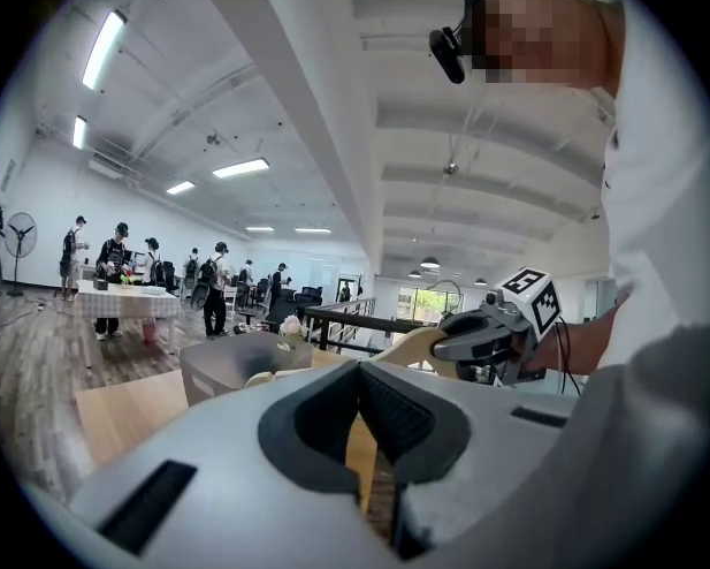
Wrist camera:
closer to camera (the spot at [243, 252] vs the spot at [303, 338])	spot at [303, 338]
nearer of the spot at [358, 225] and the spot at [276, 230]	spot at [358, 225]
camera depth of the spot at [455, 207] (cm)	403
